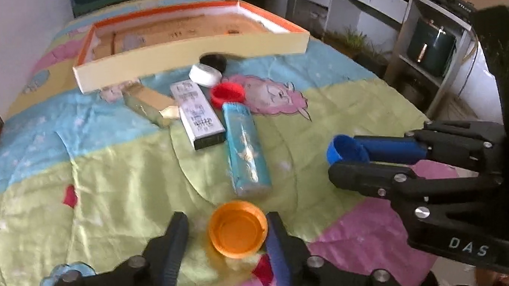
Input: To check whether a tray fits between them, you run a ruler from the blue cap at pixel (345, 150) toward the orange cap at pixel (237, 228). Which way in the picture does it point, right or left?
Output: Left.
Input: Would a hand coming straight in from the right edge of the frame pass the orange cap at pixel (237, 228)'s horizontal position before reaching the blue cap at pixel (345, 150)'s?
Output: No.
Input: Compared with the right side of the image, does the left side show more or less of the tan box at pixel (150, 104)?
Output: More.
